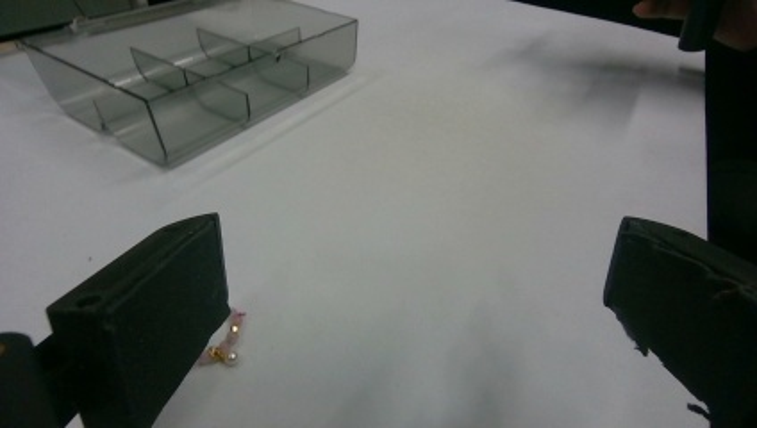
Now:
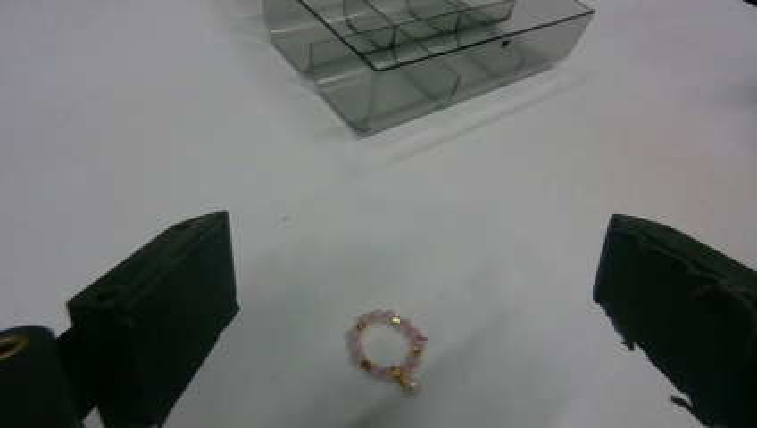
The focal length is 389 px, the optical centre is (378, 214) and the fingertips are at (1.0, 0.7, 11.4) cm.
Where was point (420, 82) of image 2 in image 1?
[218, 110]
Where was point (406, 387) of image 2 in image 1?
[226, 361]
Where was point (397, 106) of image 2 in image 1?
[199, 134]
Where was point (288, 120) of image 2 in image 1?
[89, 175]
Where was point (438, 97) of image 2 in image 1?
[239, 118]
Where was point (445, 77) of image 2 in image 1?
[238, 99]
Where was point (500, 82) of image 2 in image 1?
[300, 95]
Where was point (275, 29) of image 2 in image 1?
[63, 100]
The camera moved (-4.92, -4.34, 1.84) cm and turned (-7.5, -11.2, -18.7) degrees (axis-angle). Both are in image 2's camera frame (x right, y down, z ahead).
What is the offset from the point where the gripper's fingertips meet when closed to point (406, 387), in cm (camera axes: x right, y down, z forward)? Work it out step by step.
Same point in image 1: (226, 361)
Lens distortion: small
With the camera's turn undone = (226, 361) rotated by (7.5, 11.2, 18.7) degrees = (284, 260)
Parallax in y = 260 − 387 = -127 px
Pixels from centre = 260 − 214 = 46 px
Depth = (focal length × move down − pixels from centre × move ahead) ÷ parallax = (389 × (-4.34) − 46 × 1.84) ÷ (-127) = (-1688.26 − 84.64) ÷ (-127) = -1772.9 ÷ (-127) = 14.0 cm
Right of the camera = (x − centre x) × depth ÷ focal length = (406 − 378) × 14.0 ÷ 389 = 1.0 cm
Down from the camera = (y − centre y) × depth ÷ focal length = (387 − 214) × 14.0 ÷ 389 = 6.2 cm
Offset = (right, down, depth) − fingertips = (1.0, 6.2, 14.0) − (1.0, 0.7, 11.4) = (0.0, 5.5, 2.6) cm
If I closed now, would that point be between the fingertips? no
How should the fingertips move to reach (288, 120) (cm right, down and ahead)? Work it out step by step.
Same point in image 1: (89, 175)
Lens distortion: small
With the camera's turn undone = (89, 175) rotated by (7.5, 11.2, 18.7) degrees = (217, 58)
Parallax in x = 217 − 288 = -71 px
Pixels from centre = 217 − 378 = -161 px
Depth = (focal length × move right − pixels from centre × move ahead) ÷ parallax = (389 × (-4.92) − (-161) × 1.84) ÷ (-71) = (-1913.88 − (-296.24)) ÷ (-71) = -1617.64 ÷ (-71) = 22.8 cm
Right of the camera = (x − centre x) × depth ÷ focal length = (288 − 378) × 22.8 ÷ 389 = -5.3 cm
Down from the camera = (y − centre y) × depth ÷ focal length = (120 − 214) × 22.8 ÷ 389 = -5.5 cm
Offset = (right, down, depth) − fingertips = (-5.3, -5.5, 22.8) − (1.0, 0.7, 11.4) = (-6.3, -6.2, 11.4) cm
If I closed now, would that point be between the fingertips? no
